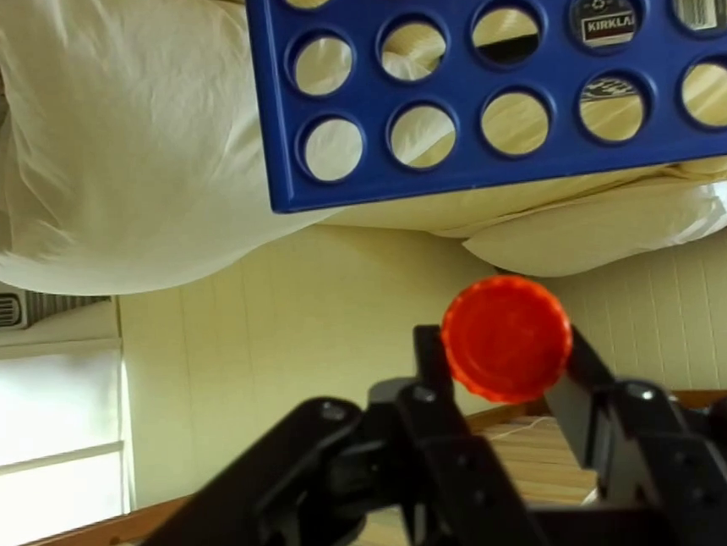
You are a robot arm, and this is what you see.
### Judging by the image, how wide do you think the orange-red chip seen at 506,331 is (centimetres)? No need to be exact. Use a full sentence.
The orange-red chip seen at 506,331 is roughly 3 centimetres across.

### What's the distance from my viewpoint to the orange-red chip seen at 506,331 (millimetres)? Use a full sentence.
In camera coordinates, the orange-red chip seen at 506,331 has a depth of 150 millimetres.

